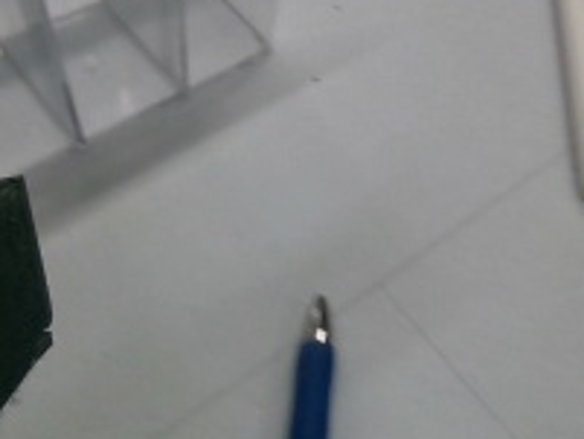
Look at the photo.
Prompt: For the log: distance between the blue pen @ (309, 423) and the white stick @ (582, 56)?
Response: 18.7 centimetres

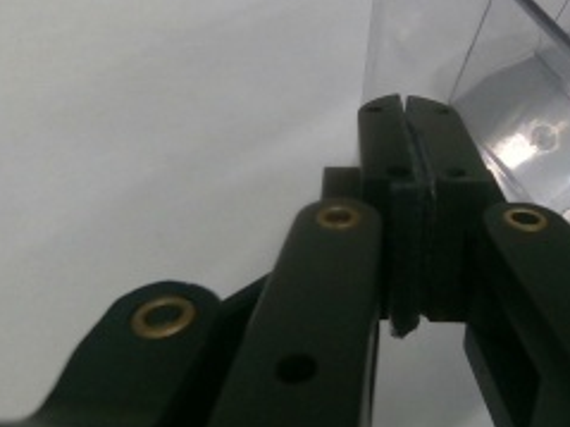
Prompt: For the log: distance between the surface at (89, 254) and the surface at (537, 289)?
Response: 13.2 centimetres

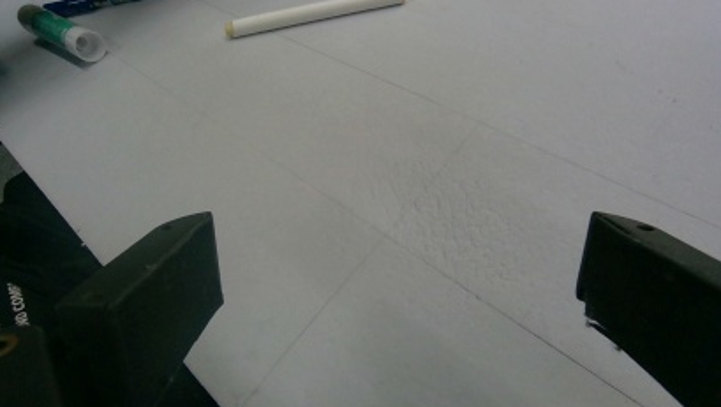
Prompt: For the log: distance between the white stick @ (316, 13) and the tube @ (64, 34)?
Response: 20.8 centimetres

